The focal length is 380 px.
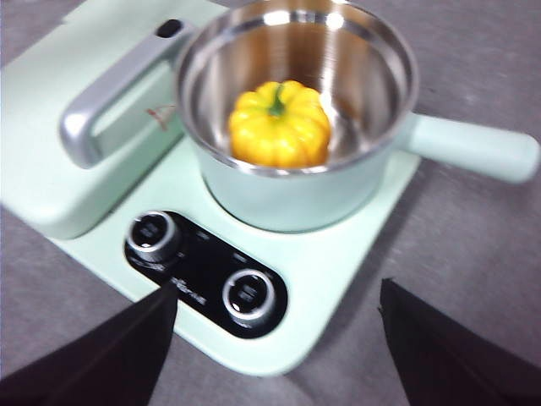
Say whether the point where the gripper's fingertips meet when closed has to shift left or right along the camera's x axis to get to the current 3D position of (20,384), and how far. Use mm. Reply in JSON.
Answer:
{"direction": "left", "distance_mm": 48}

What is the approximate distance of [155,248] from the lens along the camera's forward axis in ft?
0.865

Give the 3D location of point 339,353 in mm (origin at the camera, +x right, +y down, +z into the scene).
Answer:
(48, 118, 297)

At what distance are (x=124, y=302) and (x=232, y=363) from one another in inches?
5.04

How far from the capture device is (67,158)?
0.938ft

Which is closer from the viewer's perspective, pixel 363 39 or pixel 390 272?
pixel 363 39

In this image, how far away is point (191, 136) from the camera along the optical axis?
8.93 inches

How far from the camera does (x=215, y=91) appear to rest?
289mm

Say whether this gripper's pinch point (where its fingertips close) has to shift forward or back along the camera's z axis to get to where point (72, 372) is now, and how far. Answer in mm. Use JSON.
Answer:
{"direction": "back", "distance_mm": 50}

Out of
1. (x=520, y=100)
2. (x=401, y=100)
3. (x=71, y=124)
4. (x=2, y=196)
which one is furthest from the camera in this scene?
(x=520, y=100)

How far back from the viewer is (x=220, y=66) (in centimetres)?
28.6

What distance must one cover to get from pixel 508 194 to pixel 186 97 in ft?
0.983

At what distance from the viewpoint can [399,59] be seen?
0.248 m

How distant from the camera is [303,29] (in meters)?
0.292

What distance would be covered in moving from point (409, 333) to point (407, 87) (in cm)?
18.1

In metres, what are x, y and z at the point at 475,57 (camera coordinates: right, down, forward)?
(0.228, -0.166, 0.441)

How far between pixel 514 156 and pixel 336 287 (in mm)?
139

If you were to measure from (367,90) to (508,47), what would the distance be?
0.939ft

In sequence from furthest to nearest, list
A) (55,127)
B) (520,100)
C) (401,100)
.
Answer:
(520,100)
(55,127)
(401,100)

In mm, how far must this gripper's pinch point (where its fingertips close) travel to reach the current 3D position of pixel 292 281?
149

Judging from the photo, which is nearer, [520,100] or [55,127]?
[55,127]

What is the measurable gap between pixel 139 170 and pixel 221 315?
135mm

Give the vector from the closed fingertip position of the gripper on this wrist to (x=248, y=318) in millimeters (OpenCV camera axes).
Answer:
(-19, 44, 117)

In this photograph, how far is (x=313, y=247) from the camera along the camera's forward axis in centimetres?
28.0

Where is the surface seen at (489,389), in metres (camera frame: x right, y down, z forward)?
(0.038, 0.033, 0.068)

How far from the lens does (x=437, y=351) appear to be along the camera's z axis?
8.5cm
